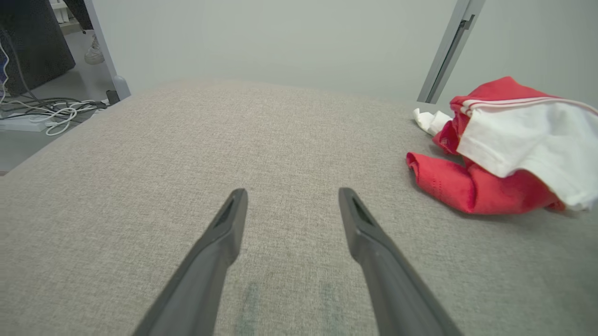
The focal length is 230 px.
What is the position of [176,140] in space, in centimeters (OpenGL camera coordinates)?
(-13.5, 4.3, -25.1)

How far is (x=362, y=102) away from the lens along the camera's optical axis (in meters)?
0.38

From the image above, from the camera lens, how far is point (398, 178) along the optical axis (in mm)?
225

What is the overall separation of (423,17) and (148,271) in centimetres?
75.6

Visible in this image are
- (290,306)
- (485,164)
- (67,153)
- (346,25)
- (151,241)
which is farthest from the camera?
(346,25)

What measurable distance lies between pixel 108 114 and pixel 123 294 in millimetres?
283

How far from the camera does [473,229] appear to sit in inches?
7.34

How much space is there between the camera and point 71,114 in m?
0.94

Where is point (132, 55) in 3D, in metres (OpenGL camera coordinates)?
(-0.521, 0.389, -0.691)

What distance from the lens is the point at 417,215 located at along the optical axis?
0.19 metres

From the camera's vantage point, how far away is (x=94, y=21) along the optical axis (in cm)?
62.5

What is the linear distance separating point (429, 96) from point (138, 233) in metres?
0.80

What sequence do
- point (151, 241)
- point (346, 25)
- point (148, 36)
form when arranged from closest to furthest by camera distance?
1. point (151, 241)
2. point (346, 25)
3. point (148, 36)

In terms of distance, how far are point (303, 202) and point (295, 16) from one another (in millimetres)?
598

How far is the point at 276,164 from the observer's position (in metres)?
0.23

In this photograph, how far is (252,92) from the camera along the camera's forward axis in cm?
38.0

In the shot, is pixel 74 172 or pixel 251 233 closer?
pixel 251 233

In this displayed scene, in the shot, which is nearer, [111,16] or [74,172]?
[74,172]

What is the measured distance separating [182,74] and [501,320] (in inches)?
34.41

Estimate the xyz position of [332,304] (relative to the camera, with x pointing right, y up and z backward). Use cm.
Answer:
(2.2, -8.0, -14.3)

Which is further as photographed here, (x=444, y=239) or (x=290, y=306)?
(x=444, y=239)

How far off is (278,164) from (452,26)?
26.11 inches

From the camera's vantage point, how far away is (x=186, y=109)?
31.1cm
